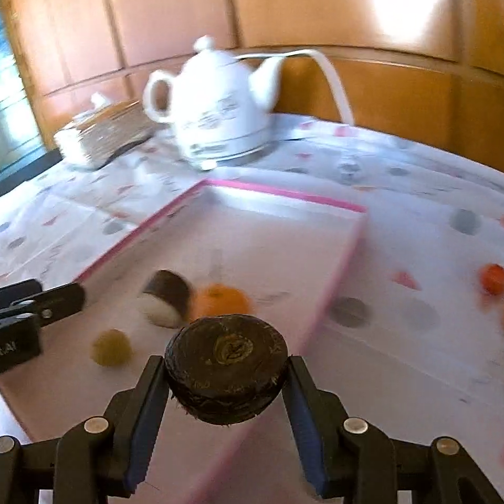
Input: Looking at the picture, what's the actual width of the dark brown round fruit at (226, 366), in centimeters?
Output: 3.9 cm
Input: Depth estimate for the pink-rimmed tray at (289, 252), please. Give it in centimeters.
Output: 27.7 cm
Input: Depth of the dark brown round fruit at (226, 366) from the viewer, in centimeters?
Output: 10.2 cm
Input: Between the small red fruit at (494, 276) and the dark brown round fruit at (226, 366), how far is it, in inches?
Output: 9.8 in
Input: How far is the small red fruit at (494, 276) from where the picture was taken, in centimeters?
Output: 20.1 cm
